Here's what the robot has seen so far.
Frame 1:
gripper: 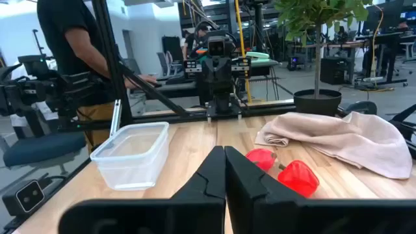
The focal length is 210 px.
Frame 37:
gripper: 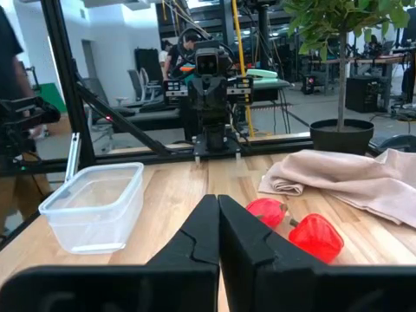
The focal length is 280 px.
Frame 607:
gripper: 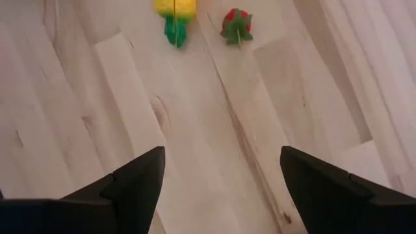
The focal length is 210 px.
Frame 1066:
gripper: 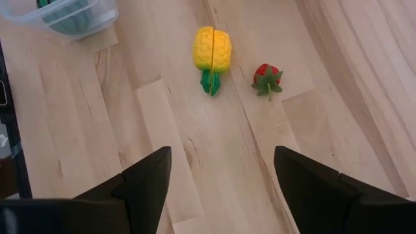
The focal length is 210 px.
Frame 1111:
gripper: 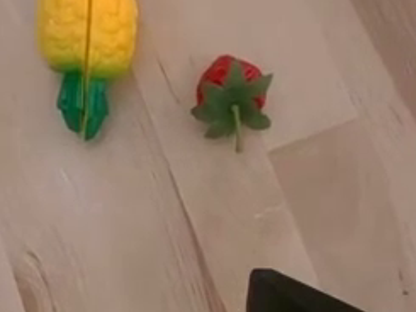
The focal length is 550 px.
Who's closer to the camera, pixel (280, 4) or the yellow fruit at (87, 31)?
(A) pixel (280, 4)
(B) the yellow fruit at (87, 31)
(B)
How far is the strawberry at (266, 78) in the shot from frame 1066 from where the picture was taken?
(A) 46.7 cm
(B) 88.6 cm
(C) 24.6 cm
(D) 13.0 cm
(C)
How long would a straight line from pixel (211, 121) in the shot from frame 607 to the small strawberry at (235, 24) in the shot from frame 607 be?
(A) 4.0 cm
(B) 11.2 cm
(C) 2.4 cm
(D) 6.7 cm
(B)
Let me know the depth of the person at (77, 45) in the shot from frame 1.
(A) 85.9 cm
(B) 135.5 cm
(A)
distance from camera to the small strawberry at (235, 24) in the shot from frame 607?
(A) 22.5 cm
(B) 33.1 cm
(A)
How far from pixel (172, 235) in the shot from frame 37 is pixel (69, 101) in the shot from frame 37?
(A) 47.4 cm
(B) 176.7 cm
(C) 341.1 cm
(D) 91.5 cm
(A)
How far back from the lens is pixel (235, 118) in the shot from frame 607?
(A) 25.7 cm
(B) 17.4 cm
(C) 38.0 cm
(A)
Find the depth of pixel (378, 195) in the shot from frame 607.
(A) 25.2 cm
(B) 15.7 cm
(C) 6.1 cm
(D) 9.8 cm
(C)
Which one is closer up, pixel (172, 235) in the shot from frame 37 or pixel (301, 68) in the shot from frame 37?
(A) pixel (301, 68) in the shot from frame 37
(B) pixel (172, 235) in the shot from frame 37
(B)
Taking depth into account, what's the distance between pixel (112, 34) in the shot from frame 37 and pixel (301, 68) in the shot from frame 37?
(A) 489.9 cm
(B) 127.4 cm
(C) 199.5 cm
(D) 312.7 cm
(D)
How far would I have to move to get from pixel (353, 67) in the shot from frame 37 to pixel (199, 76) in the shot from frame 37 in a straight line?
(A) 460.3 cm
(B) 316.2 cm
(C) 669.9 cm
(A)
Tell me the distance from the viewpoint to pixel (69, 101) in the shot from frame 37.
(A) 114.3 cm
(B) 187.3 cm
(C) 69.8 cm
(C)
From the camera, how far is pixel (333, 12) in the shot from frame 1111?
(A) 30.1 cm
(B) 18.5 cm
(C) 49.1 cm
(A)
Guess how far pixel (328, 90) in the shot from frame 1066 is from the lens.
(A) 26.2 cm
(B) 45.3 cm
(A)
